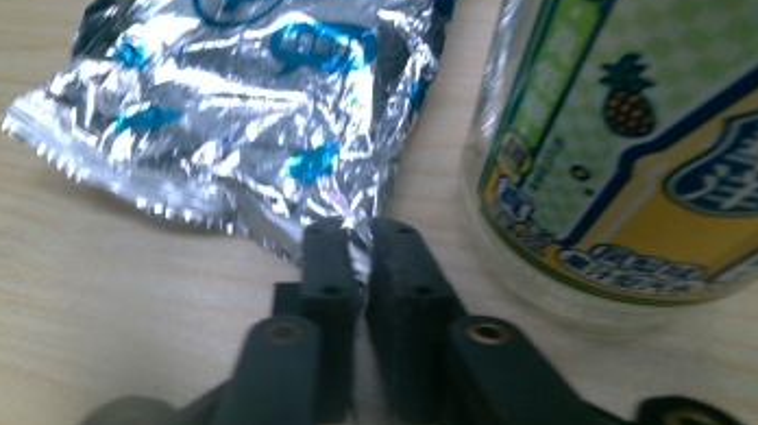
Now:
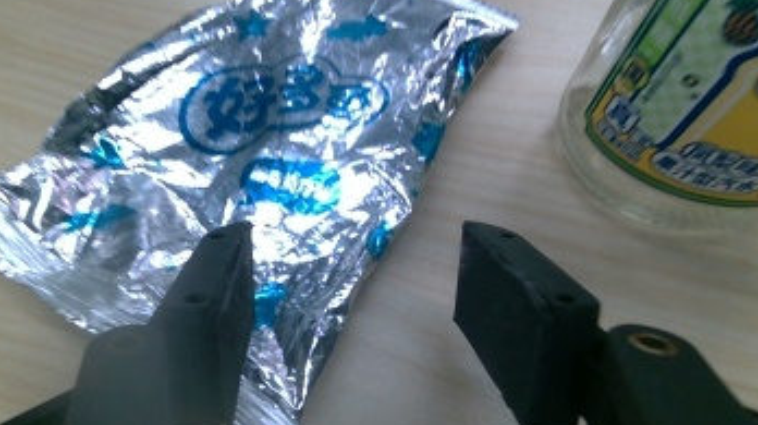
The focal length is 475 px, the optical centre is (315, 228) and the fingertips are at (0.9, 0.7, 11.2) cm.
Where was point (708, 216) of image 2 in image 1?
[642, 316]
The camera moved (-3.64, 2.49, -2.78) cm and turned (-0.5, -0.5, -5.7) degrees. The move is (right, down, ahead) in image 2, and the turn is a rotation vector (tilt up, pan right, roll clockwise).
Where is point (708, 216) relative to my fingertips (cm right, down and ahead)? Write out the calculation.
In image 1: (642, 316)
Lens distortion: small
Corrected for the turn = (642, 316) rotated by (0.5, 0.5, 5.7) degrees = (637, 345)
Shift in y = 345 − 216 = 129 px
Pixels from centre = 345 − 228 = 117 px
Depth = (focal length × move down − pixels from centre × move ahead) ÷ shift = (475 × 2.49 − 117 × (-2.78)) ÷ 129 = (1182.75 − (-325.26)) ÷ 129 = 1508.01 ÷ 129 = 11.7 cm
Right of the camera = (x − centre x) × depth ÷ focal length = (708 − 315) × 11.7 ÷ 475 = 9.7 cm
Down from the camera = (y − centre y) × depth ÷ focal length = (216 − 228) × 11.7 ÷ 475 = -0.3 cm
From the fingertips = (right, down, depth) − fingertips = (9.7, -0.3, 11.7) − (0.9, 0.7, 11.2) = (8.8, -1.0, 0.5) cm
Would closing now pinch that exact spot? no
